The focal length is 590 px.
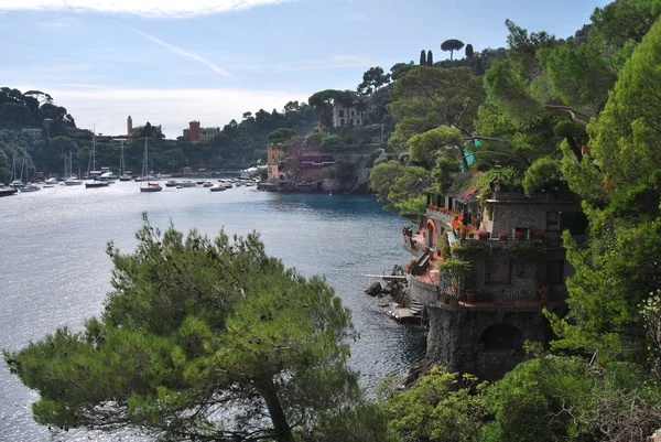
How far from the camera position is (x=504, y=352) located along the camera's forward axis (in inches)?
1096

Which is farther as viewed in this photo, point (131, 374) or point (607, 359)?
point (607, 359)

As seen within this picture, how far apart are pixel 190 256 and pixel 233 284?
4.86 feet

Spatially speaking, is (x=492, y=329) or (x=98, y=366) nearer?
(x=98, y=366)

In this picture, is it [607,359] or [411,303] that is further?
[411,303]

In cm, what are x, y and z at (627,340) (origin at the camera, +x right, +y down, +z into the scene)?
(787, 315, 1575)

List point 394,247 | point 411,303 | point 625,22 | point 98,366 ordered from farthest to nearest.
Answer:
point 394,247, point 411,303, point 625,22, point 98,366

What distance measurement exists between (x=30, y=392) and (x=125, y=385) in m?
18.6

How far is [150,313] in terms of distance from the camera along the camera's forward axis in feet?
52.0

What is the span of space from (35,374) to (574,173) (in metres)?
16.0

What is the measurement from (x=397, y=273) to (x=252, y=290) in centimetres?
3060

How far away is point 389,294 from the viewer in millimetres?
44062

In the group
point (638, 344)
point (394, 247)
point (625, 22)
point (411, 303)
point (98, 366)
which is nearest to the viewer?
point (98, 366)

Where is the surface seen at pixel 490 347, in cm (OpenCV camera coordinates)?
(782, 618, 2900)

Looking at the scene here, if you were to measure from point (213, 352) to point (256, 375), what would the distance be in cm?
116

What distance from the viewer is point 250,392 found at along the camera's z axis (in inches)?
594

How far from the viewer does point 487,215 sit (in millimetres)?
28891

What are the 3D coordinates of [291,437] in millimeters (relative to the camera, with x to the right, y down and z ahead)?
(-1004, 5546, 15258)

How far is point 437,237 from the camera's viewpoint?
1384 inches

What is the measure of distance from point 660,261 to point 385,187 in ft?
128

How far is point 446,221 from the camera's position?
1324 inches

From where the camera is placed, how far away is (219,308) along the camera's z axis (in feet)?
53.8

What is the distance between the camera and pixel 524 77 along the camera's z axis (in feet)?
99.6
